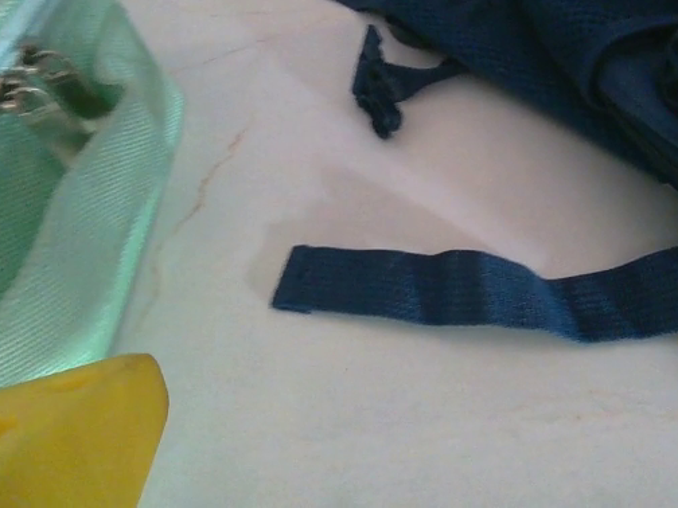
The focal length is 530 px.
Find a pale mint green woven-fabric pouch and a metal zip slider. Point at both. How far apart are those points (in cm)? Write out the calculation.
Pale mint green woven-fabric pouch: at (70, 219), depth ≈ 15.6 cm
Metal zip slider: at (39, 90), depth ≈ 15.9 cm
Gap across the image ≈ 4.1 cm
Depth gap = 15.9 - 15.6 = 0.3 cm
Straight-line distance = √(gap across the image² + depth gap²) = √(4.1² + 0.3²) = 4.1 cm
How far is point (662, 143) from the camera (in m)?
0.165
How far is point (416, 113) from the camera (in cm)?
23.4
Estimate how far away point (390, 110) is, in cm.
23.0
